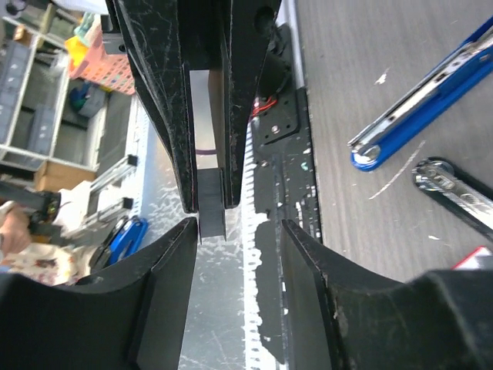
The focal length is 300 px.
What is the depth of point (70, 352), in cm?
4.7
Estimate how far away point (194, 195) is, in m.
0.134
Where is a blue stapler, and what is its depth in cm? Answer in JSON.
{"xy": [470, 63], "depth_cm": 26.8}
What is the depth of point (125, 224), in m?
0.673
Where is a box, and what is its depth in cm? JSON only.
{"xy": [54, 176], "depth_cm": 314.3}
